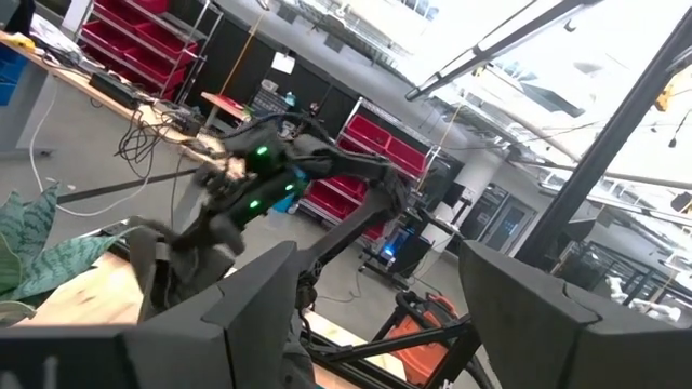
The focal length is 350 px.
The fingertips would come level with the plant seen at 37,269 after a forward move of 18 centimeters.
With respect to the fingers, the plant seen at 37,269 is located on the left.
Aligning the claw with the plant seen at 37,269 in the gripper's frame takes 30 centimeters to the left and 12 centimeters down.
